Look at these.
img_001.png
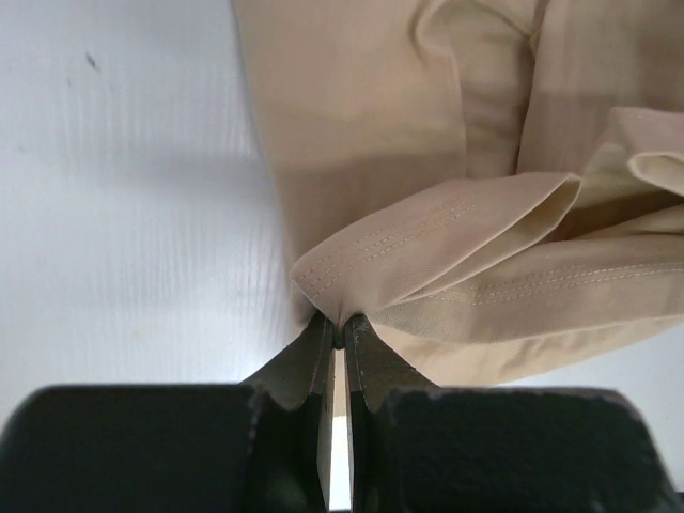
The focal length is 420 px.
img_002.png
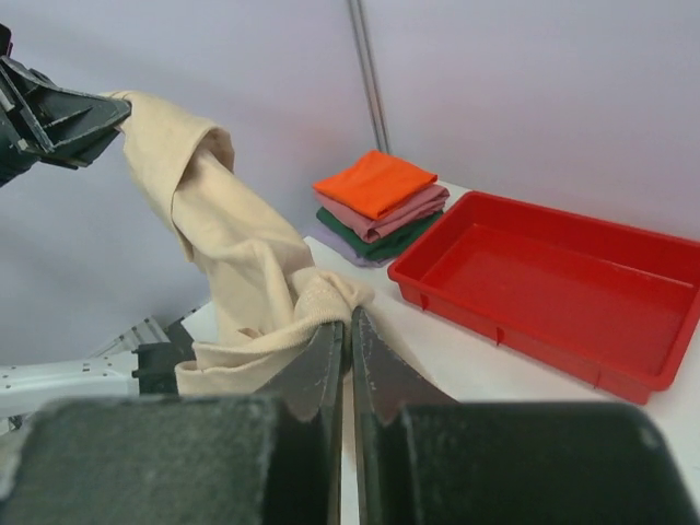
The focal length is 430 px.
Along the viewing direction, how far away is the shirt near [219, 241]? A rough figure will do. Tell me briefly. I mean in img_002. Approximately 27 cm.
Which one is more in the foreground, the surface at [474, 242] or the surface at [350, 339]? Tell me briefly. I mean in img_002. The surface at [350, 339] is nearer the lens.
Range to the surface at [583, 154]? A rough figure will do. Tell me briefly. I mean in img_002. Looks like 76 cm.
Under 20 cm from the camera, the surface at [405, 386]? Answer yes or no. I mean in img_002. yes
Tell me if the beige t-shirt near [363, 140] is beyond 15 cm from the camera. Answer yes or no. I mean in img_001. yes
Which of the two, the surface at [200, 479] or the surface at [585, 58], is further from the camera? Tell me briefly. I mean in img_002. The surface at [585, 58] is deeper.
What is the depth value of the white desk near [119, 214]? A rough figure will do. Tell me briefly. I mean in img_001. That's 20 cm.
